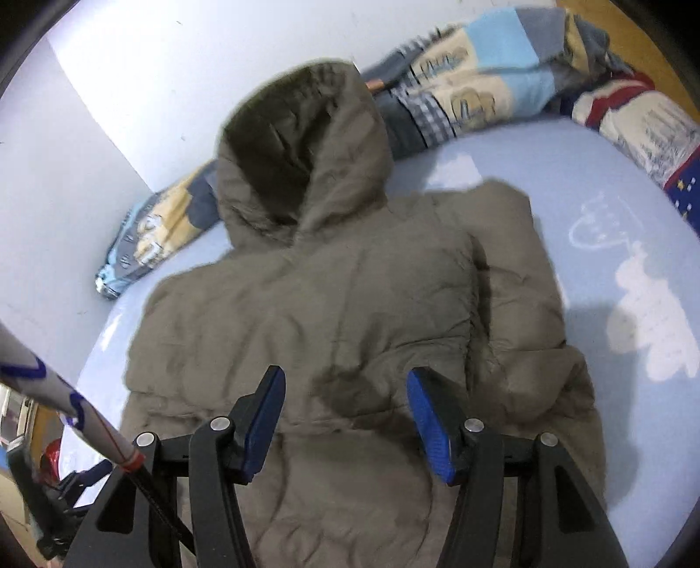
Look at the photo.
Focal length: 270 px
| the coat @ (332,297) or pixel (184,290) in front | coat @ (332,297) |
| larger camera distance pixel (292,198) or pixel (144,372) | pixel (292,198) |
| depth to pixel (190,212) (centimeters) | 56 |
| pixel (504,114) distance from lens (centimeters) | 32 |
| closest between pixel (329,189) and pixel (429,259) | pixel (429,259) |
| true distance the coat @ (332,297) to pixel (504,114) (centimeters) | 47 |
